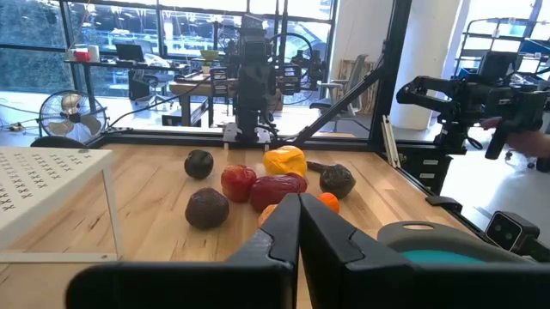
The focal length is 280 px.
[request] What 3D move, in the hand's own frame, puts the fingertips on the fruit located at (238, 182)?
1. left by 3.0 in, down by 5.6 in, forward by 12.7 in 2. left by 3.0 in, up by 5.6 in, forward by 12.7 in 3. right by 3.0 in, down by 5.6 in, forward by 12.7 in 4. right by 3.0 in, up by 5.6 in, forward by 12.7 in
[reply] 1.
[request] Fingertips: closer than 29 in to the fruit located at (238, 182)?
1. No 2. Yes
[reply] 2.
